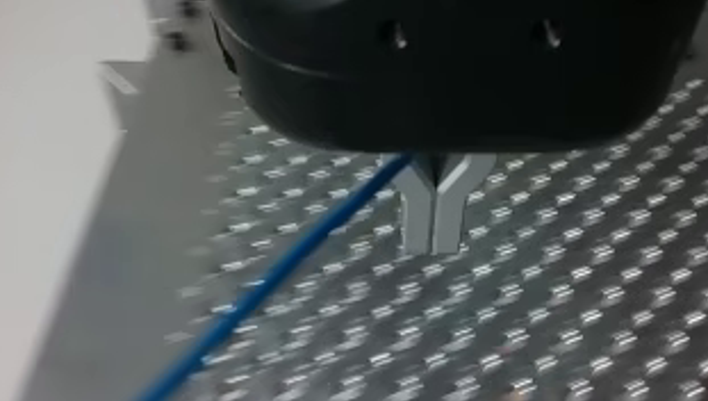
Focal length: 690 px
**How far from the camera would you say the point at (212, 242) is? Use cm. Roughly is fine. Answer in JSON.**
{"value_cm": 29}

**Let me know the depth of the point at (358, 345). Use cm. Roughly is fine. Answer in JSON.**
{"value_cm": 25}

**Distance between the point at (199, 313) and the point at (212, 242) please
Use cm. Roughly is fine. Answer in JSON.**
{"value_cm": 3}

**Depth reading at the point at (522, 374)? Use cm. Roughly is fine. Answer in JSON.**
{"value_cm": 25}

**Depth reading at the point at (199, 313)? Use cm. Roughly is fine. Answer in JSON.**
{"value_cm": 26}

